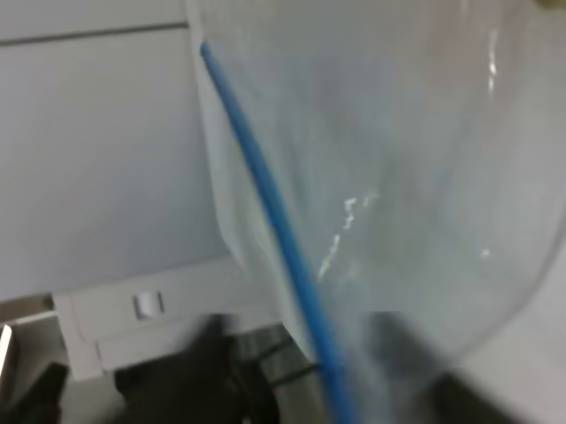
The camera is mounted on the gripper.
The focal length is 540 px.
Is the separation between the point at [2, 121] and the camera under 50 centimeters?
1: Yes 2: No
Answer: 2
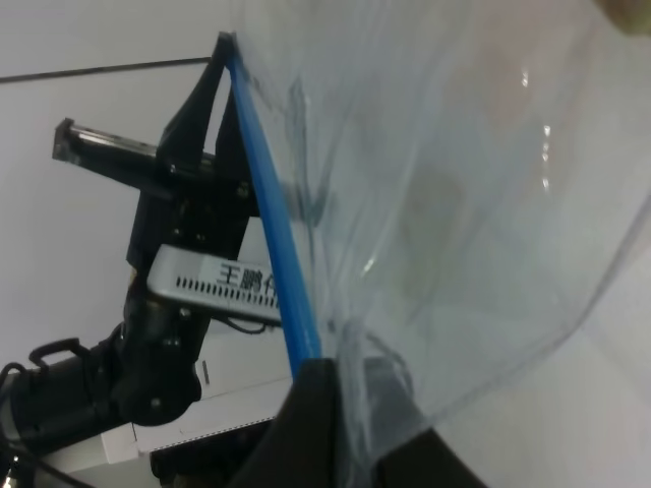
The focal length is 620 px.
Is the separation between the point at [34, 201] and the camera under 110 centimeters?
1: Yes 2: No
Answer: 1
